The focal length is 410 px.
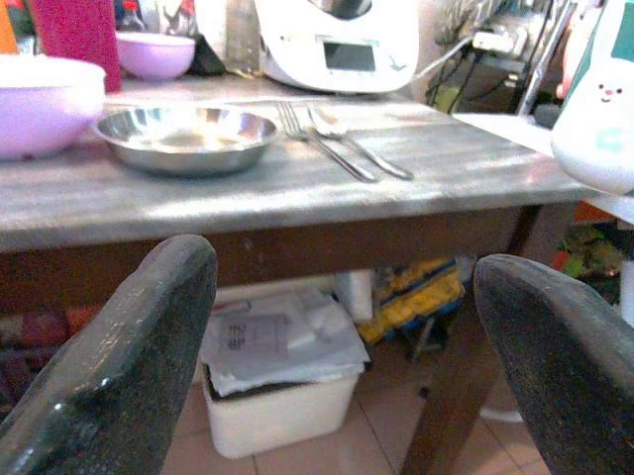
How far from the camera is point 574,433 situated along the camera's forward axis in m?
0.067

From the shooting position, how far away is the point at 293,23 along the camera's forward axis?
2.202ft

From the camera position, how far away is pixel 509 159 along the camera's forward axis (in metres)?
0.468

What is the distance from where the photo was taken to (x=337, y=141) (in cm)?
46.4

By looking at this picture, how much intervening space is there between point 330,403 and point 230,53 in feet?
2.469

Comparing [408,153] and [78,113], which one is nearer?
[78,113]

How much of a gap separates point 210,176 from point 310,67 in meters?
0.406

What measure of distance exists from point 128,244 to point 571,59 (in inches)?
28.75

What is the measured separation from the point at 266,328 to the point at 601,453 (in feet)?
2.606

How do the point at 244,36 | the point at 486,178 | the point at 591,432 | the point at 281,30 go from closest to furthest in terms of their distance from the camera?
the point at 591,432 → the point at 486,178 → the point at 281,30 → the point at 244,36

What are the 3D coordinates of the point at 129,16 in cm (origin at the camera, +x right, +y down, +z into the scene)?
(-33.3, -37.7, 69.9)

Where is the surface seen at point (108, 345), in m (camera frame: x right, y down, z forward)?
(-0.031, 0.016, 0.059)

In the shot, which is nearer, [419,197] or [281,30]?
[419,197]

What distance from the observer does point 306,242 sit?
14.15 inches

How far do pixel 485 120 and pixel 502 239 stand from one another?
31.9 cm

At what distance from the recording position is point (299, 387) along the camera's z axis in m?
0.780

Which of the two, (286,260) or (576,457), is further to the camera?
(286,260)

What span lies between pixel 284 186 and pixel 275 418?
2.120ft

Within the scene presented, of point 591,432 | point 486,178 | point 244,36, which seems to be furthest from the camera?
point 244,36

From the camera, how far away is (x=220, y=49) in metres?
0.797

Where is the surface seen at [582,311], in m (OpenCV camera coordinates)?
(0.044, 0.013, 0.069)

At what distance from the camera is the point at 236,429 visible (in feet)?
2.658

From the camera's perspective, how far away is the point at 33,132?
306mm
